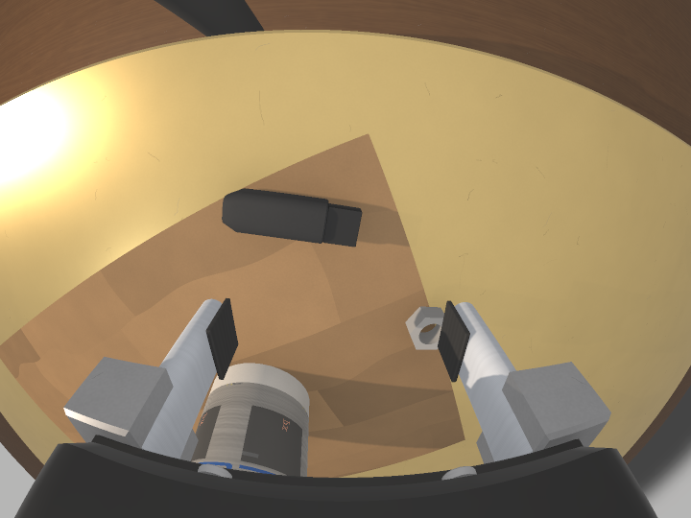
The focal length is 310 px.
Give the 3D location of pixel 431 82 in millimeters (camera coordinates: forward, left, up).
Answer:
(108, -35, 71)

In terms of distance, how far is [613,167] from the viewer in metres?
0.12

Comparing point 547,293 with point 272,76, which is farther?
point 547,293

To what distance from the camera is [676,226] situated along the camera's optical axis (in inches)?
5.57

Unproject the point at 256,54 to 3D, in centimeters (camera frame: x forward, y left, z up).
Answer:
(10.0, 3.5, 8.0)

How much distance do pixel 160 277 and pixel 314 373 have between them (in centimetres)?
9.5

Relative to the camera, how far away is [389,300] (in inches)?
5.75

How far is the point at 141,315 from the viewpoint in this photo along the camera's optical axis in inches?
5.62

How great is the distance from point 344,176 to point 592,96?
138 millimetres

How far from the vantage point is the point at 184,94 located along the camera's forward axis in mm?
104

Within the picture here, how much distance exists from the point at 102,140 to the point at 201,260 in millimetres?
77

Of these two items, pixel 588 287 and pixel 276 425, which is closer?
pixel 276 425

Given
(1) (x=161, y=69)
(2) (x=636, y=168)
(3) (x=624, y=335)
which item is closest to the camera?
(1) (x=161, y=69)

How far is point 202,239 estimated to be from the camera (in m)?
0.13

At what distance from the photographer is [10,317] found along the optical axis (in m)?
0.14

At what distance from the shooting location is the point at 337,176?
122mm

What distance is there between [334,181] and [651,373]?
0.40m
